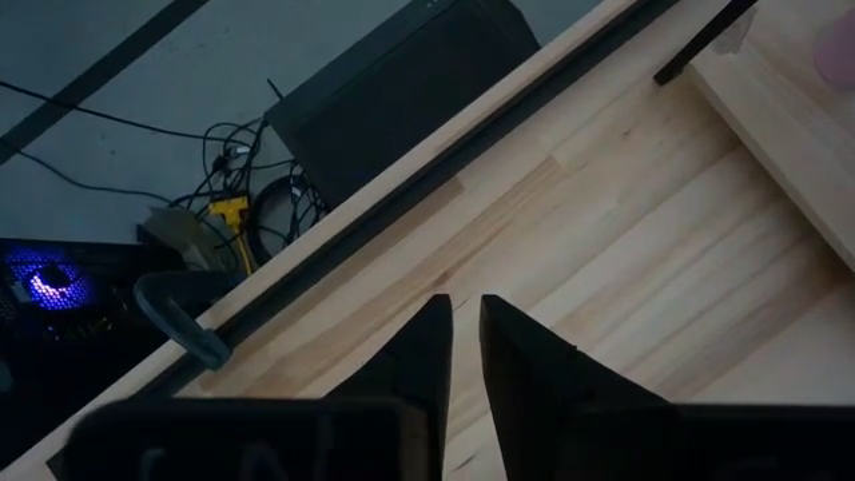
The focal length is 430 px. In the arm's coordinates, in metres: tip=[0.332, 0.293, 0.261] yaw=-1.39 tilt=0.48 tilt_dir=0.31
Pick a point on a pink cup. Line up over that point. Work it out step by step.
Pink cup: at (835, 47)
Going straight down, the gripper lands at: (464, 305)
Offset right in the picture ≈ 0.274 m
Offset up in the picture ≈ 0.189 m
Picture right, in the arm's axes = (cos(yaw), sin(yaw)) = (cos(-1.39), sin(-1.39)) = (0.180, -0.984)
Picture up, in the arm's axes = (-sin(yaw), cos(yaw)) = (0.984, 0.180)
Move = offset right × picture right + offset up × picture up = 0.274 × (0.180, -0.984) + 0.189 × (0.984, 0.180) = (0.235, -0.236) m
Goal = tip + move = (0.332, 0.293) + (0.235, -0.236) = (0.567, 0.057) m
Distance to move = √(0.235² + (-0.236)²) = 0.333 m
Lined up already (within 0.02 m)? 0.333 ≥ 0.02, so no
